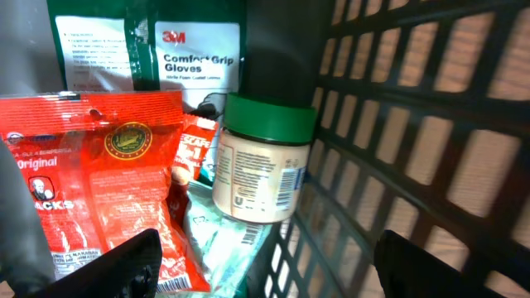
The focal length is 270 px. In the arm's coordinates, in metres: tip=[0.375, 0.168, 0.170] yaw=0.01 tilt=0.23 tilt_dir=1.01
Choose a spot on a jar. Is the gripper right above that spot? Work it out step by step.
Jar: pixel (261, 161)
Going straight down, the gripper lands at: (249, 166)
Gap right in the image ≈ 0.008 m
Gap up in the image ≈ 0.004 m
Image right, in the arm's axes = (cos(yaw), sin(yaw)) = (cos(0.01), sin(0.01)) = (1.000, 0.010)
Image up, in the arm's axes = (-sin(yaw), cos(yaw)) = (-0.010, 1.000)
Move = gap right × image right + gap up × image up = 0.008 × (1.000, 0.010) + 0.004 × (-0.010, 1.000) = (0.008, 0.004) m
Target = tip + move = (0.375, 0.168) + (0.008, 0.004) = (0.383, 0.172) m
Distance to move = √(0.008² + 0.004²) = 0.009 m
Lined up (within 0.02 m)? 0.009 < 0.02, so yes
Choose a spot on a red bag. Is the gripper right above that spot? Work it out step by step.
Red bag: pixel (91, 182)
Going straight down, the gripper lands at: (249, 166)
Gap right in the image ≈ -0.103 m
Gap up in the image ≈ -0.009 m
Image right, in the arm's axes = (cos(yaw), sin(yaw)) = (cos(0.01), sin(0.01)) = (1.000, 0.010)
Image up, in the arm's axes = (-sin(yaw), cos(yaw)) = (-0.010, 1.000)
Move = gap right × image right + gap up × image up = -0.103 × (1.000, 0.010) + (-0.009) × (-0.010, 1.000) = (-0.103, -0.010) m
Target = tip + move = (0.375, 0.168) + (-0.103, -0.010) = (0.272, 0.158) m
Distance to move = √((-0.103)² + (-0.010)²) = 0.103 m
Lined up (within 0.02 m)? 0.103 ≥ 0.02, so no
